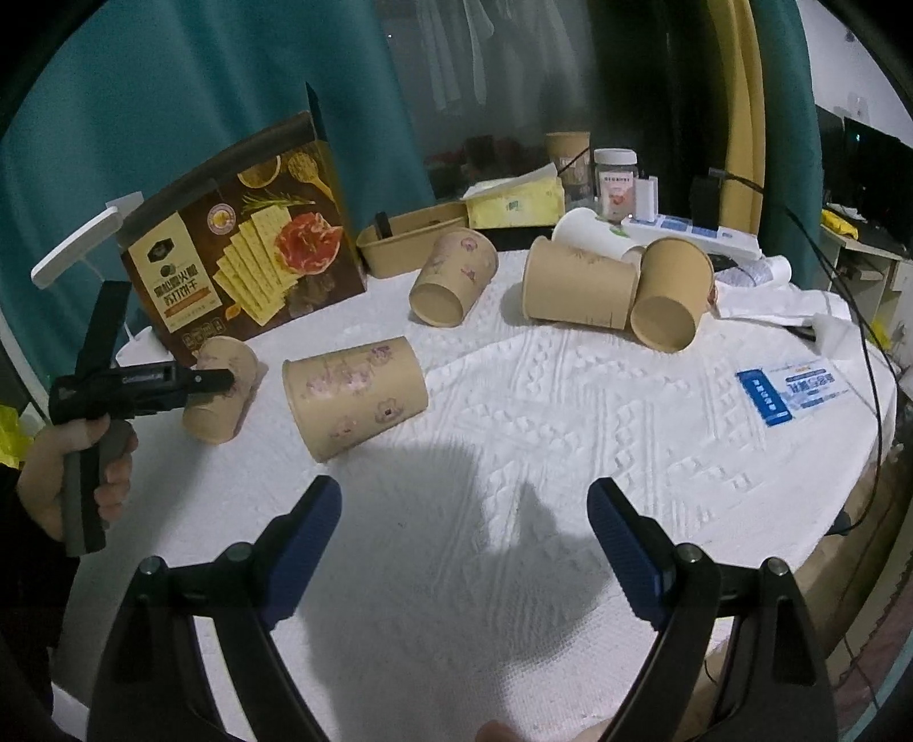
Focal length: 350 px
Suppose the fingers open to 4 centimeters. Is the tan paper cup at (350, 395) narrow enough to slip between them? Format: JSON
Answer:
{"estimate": false}
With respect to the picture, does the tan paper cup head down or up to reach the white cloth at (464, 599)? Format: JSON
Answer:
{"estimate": "down"}
